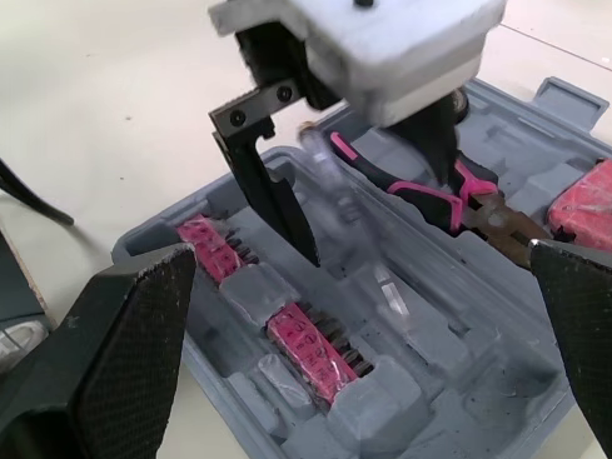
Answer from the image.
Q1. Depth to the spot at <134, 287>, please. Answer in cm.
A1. approx. 7.4 centimeters

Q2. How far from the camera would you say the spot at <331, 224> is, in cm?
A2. approx. 26.0 centimeters

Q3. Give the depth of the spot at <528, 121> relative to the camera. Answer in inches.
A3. approx. 11.5 inches

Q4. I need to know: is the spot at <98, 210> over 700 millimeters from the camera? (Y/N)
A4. N

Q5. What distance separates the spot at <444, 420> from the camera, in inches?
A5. approx. 7.6 inches

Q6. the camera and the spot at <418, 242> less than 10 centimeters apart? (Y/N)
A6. N

